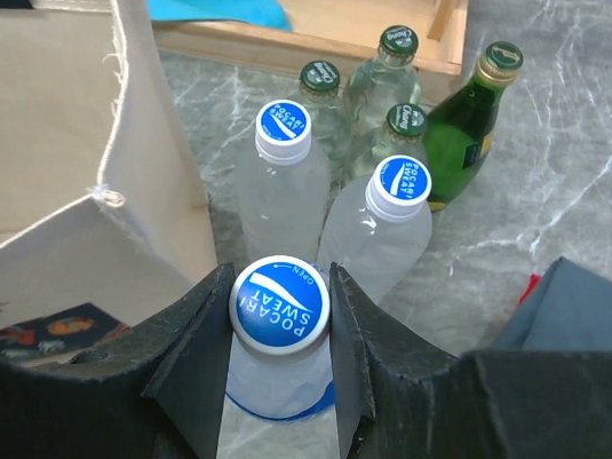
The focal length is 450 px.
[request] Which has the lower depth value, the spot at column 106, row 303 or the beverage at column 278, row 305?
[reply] The beverage at column 278, row 305.
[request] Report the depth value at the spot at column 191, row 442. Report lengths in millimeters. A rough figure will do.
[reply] About 90 millimetres.
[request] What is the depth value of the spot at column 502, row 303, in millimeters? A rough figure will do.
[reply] About 423 millimetres.
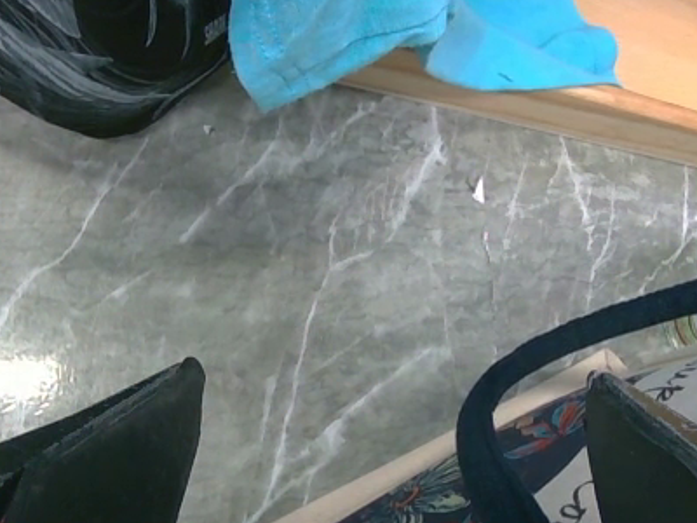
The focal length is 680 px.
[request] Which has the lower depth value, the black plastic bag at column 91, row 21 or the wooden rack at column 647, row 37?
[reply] The black plastic bag.
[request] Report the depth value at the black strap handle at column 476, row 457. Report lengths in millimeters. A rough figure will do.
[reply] About 225 millimetres.
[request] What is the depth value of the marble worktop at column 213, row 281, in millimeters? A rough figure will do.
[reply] About 368 millimetres.
